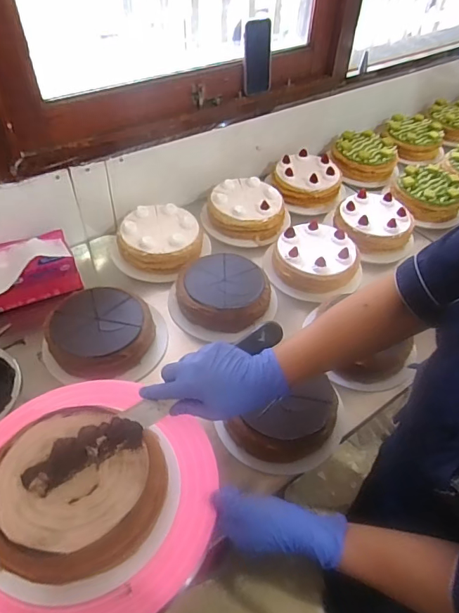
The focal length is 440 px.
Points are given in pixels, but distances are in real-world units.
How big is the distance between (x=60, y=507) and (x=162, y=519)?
10.6 cm

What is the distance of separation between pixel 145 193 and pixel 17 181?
0.282 meters

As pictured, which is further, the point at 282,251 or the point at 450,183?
the point at 450,183

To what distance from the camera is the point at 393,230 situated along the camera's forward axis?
976 millimetres

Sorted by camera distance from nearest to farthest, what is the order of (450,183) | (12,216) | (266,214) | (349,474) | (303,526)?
1. (303,526)
2. (12,216)
3. (266,214)
4. (450,183)
5. (349,474)

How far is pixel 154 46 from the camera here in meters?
1.063

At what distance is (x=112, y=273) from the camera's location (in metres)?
0.976

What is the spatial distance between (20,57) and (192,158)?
0.415 metres

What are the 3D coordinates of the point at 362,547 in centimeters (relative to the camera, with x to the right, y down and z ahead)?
(13.0, 23.6, 41.9)

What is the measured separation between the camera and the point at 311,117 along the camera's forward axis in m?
1.173

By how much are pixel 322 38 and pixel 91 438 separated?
1.046 meters

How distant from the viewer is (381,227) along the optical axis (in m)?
0.978

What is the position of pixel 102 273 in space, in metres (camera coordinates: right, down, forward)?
(-0.269, -0.070, 0.973)

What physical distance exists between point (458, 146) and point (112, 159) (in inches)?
37.87

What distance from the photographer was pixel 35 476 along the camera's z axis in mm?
454

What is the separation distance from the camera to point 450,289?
0.481 metres

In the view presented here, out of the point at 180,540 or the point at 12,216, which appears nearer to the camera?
the point at 180,540

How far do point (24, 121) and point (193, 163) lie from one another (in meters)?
0.398

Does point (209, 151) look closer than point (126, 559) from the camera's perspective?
No

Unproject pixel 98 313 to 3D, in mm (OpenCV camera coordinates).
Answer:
(-224, 14, 781)

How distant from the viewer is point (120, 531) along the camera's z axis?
42.7 centimetres

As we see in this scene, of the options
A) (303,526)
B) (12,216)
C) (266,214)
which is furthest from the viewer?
(266,214)

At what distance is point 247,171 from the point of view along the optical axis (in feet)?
3.762
